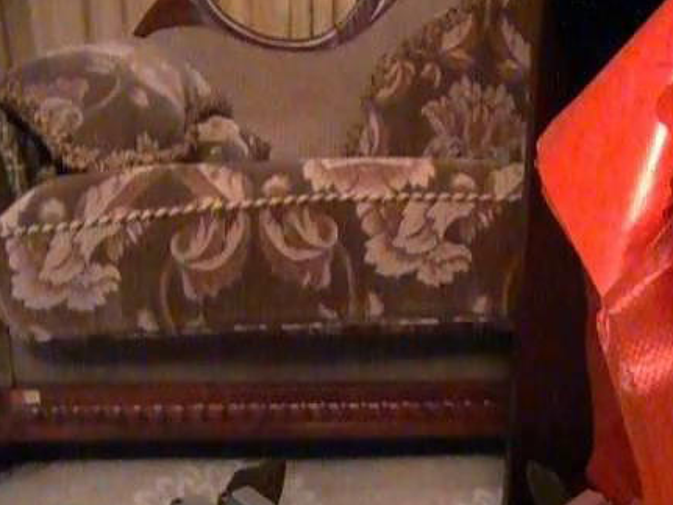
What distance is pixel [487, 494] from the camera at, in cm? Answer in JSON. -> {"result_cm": 96.3}
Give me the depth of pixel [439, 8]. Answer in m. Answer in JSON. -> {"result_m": 1.747}
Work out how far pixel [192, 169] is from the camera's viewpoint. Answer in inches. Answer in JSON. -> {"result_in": 37.0}
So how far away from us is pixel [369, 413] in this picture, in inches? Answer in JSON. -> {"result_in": 38.9}
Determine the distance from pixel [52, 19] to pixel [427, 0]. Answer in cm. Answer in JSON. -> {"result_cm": 176.2}
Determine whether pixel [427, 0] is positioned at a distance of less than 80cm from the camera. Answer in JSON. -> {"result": false}
